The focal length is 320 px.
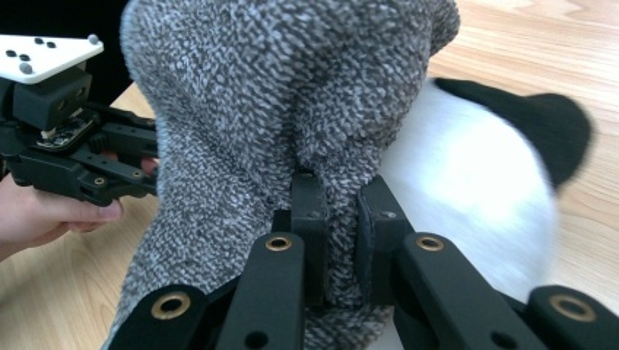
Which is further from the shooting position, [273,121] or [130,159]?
[130,159]

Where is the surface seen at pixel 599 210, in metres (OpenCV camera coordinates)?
(0.178, 0.022, 0.193)

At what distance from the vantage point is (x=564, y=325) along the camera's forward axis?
51 millimetres

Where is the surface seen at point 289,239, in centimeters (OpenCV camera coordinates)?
(-0.4, 1.5, 7.3)

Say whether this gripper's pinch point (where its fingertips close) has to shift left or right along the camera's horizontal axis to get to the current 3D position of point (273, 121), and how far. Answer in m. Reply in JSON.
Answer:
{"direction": "left", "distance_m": 0.019}

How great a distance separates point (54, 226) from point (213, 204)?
0.740 ft

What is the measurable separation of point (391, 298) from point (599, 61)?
0.281 m

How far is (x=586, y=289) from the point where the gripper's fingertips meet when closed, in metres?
0.171

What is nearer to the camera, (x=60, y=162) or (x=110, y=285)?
(x=60, y=162)

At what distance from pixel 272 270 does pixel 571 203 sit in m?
0.222

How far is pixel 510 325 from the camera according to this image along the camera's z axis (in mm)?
49

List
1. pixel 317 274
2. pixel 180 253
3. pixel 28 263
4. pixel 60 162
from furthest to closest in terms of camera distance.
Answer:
1. pixel 28 263
2. pixel 60 162
3. pixel 180 253
4. pixel 317 274

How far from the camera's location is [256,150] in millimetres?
93

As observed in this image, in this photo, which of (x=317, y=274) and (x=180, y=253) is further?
(x=180, y=253)

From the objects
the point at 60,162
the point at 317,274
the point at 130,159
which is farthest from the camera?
the point at 130,159

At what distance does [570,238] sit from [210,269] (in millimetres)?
210

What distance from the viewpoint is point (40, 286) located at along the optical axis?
0.330 metres

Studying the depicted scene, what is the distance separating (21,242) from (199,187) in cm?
24.3

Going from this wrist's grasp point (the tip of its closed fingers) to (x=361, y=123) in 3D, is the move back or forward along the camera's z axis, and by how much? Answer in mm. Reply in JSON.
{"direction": "back", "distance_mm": 27}

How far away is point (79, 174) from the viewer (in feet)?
0.699

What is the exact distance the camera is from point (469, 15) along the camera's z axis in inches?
12.09

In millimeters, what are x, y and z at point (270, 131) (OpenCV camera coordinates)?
(-11, -12, 89)

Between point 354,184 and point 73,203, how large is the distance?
239mm

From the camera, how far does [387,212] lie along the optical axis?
0.256 feet

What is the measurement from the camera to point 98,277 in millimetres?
307

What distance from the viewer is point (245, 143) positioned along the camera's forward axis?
93mm

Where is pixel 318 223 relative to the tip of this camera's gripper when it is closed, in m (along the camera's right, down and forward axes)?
(-0.006, 0.005, -0.037)
